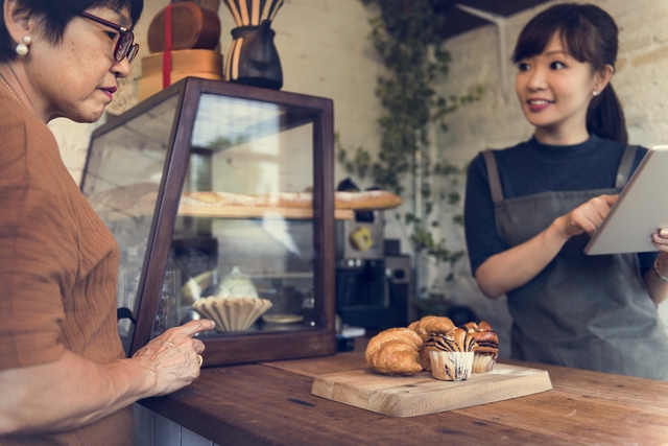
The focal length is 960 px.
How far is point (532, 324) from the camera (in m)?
2.064
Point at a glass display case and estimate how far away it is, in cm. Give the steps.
Pixel: (221, 218)
Endpoints: (173, 85), (276, 358)
Span in pixels = sqrt((276 - 173)^2 + (358 - 85)^2) = 292 px
Actual span: about 58.9 cm
Depth = focal length * actual span / span in pixels = 960 * 58.9 / 292 = 193.6 cm
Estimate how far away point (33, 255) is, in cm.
125.3
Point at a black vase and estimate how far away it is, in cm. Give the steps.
Pixel: (254, 57)
Endpoints: (247, 26), (260, 86)
Span in pixels = sqrt((260 - 247)^2 + (86 - 26)^2) = 61 px
Actual span: about 11.9 cm
Depth = focal length * actual span / span in pixels = 960 * 11.9 / 61 = 187.3 cm
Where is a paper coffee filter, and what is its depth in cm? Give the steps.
Pixel: (232, 311)
Endpoints: (192, 307), (270, 307)
Span in pixels = 270 - 192 = 78 px
Actual span: about 15.3 cm
Depth = focal length * actual span / span in pixels = 960 * 15.3 / 78 = 188.3 cm
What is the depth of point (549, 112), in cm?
206.0
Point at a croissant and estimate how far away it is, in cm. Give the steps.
Pixel: (395, 352)
Endpoints: (364, 353), (419, 352)
Span in pixels = sqrt((419 - 364)^2 + (353 - 352)^2) = 55 px
Actual span: about 8.8 cm
Depth = focal length * actual span / span in pixels = 960 * 8.8 / 55 = 153.6 cm
